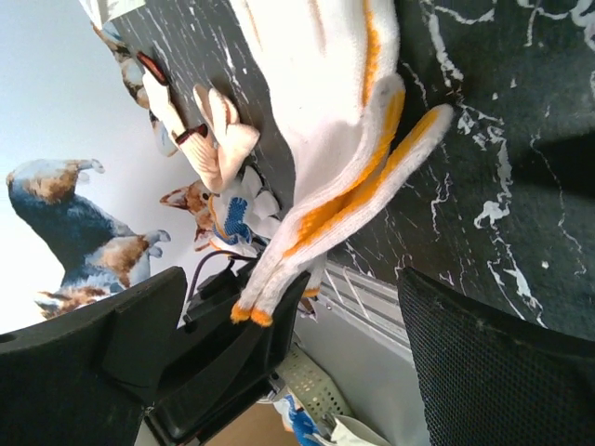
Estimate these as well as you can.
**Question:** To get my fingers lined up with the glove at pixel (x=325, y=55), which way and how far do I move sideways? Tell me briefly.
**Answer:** It's 0.015 m to the right.

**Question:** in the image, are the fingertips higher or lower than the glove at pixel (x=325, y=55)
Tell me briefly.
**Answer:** In the image, the fingertips appear lower than the glove at pixel (x=325, y=55).

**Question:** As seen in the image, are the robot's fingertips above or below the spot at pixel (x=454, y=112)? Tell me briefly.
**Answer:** The robot's fingertips appear below the spot at pixel (x=454, y=112) in the image.

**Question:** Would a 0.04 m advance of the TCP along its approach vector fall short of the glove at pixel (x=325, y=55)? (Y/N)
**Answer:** Y

